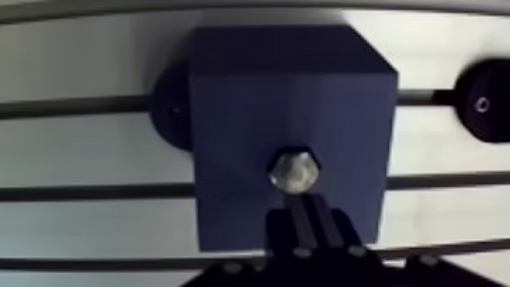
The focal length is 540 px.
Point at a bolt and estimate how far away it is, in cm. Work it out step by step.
Pixel: (294, 170)
Opposite edges: (278, 188), (311, 155)
Apparent size = sqrt((311 - 278)^2 + (188 - 155)^2) = 47 px
Real size ≈ 1.7 cm
Depth = focal length * real size / apparent size = 540 * 1.7 / 47 = 19.5 cm
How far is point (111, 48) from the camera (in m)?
0.248
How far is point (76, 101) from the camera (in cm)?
26.8
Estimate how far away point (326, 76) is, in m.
0.183
